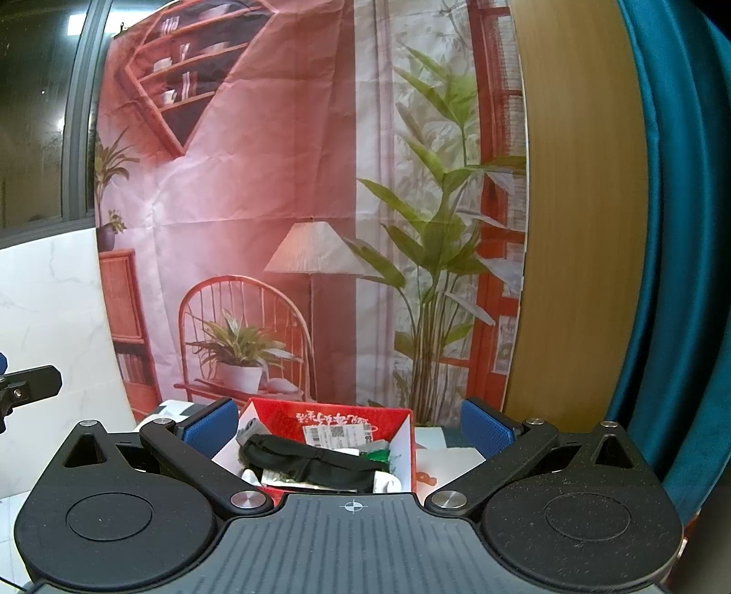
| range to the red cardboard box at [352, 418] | 26 inches. |
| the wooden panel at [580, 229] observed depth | 24 inches. |
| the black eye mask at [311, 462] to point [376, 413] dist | 7 inches. |
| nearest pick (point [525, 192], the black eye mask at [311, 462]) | The black eye mask at [311, 462]. |
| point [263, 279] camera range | 35 inches. |
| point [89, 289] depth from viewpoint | 44 inches. |
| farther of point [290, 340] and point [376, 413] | Point [290, 340]. |
